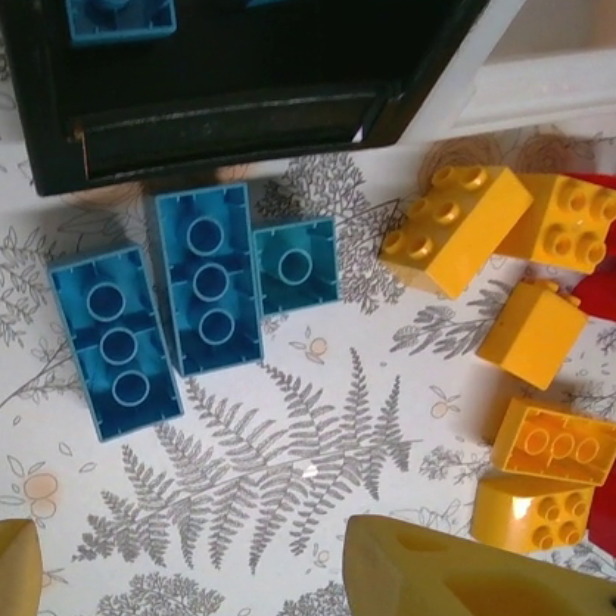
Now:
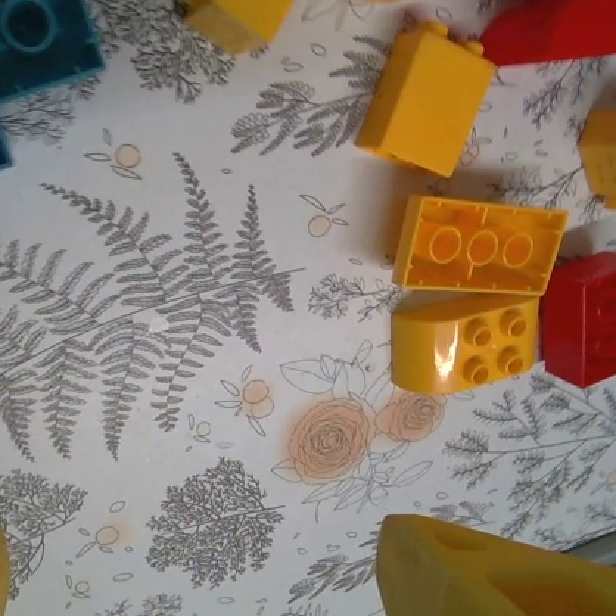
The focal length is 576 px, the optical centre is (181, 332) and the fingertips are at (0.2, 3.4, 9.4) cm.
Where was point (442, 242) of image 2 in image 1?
[535, 439]
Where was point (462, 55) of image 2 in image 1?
[566, 306]
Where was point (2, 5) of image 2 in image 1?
[282, 253]
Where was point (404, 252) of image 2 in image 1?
[505, 442]
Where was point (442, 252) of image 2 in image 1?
[534, 446]
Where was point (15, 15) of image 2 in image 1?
[286, 260]
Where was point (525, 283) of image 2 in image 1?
[589, 475]
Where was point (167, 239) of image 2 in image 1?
[331, 409]
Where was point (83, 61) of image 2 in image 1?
[325, 294]
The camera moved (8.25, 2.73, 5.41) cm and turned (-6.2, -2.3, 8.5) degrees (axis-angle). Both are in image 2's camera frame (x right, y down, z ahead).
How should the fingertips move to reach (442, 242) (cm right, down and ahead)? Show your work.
Match in image 1: (535, 439)
Lens distortion: small
Without the rotation = (535, 439) rotated by (6.2, 2.3, -8.5) degrees = (572, 322)
Shift in x = 572 - 442 = 130 px
Pixels from centre = 572 - 181 = 391 px
Depth = (focal length · move right - pixels from centre · move ahead) / shift = (576 · 8.25 - 391 · 5.41) / 130 = (4752 - 2115.31) / 130 = 2636.69 / 130 = 20.3 cm
Right of the camera = (x - centre x) · depth / focal length = (442 - 181) · 20.3 / 576 = 9.2 cm
Down from the camera = (y - centre y) · depth / focal length = (242 - 332) · 20.3 / 576 = -3.2 cm
Offset = (right, down, depth) - fingertips = (9.2, -3.2, 20.3) - (0.2, 3.4, 9.4) = (9.0, -6.6, 10.9) cm
Between the fingers? no
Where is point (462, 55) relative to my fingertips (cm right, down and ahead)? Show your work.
Match in image 1: (566, 306)
Lens distortion: small
Without the rotation = (566, 306) rotated by (6.2, 2.3, -8.5) degrees = (594, 180)
Shift in x = 594 - 462 = 132 px
Pixels from centre = 594 - 181 = 413 px
Depth = (focal length · move right - pixels from centre · move ahead) / shift = (576 · 8.25 - 413 · 5.41) / 132 = (4752 - 2234.33) / 132 = 2517.67 / 132 = 19.1 cm
Right of the camera = (x - centre x) · depth / focal length = (462 - 181) · 19.1 / 576 = 9.3 cm
Down from the camera = (y - centre y) · depth / focal length = (55 - 332) · 19.1 / 576 = -9.2 cm
Offset = (right, down, depth) - fingertips = (9.3, -9.2, 19.1) - (0.2, 3.4, 9.4) = (9.1, -12.6, 9.7) cm
Between the fingers? no
